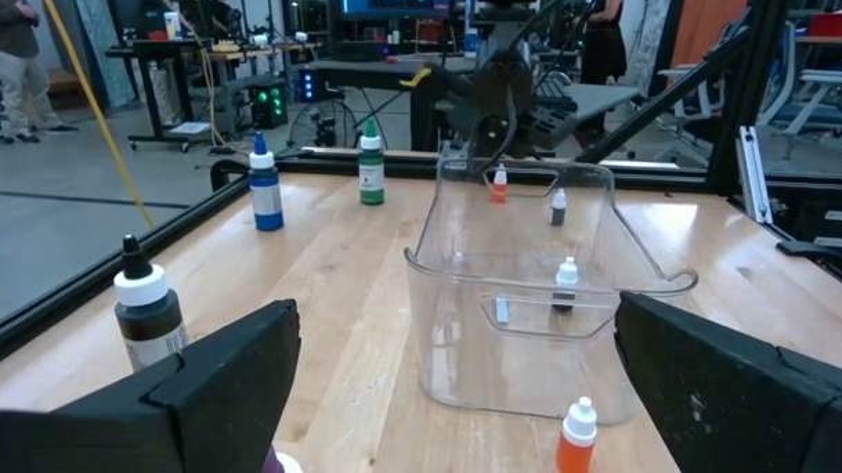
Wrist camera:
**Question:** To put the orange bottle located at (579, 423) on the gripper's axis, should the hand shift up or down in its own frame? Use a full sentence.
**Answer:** To aim directly at the orange bottle located at (579, 423), the end effector must shift, in its own frame, down.

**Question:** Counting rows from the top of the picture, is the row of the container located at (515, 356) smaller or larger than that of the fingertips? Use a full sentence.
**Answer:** The row number is larger for the container located at (515, 356).

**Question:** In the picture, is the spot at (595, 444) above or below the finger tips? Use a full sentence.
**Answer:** In the picture, the spot at (595, 444) is below the finger tips.

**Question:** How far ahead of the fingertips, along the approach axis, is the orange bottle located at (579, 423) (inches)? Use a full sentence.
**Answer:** The remaining forward travel before the fingers are even with the orange bottle located at (579, 423) is 3.5 in.

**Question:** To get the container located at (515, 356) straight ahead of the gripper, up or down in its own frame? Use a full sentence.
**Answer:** In the gripper's own frame, pointing straight at the container located at (515, 356) requires the gripper to move down.

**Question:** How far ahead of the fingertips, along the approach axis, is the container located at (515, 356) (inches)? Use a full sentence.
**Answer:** The remaining forward travel before the fingers are even with the container located at (515, 356) is 5.5 in.

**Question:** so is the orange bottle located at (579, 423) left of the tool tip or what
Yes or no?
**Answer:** No.

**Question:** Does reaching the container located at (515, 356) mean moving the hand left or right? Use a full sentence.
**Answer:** Relative to my fingers, the container located at (515, 356) is on my right.

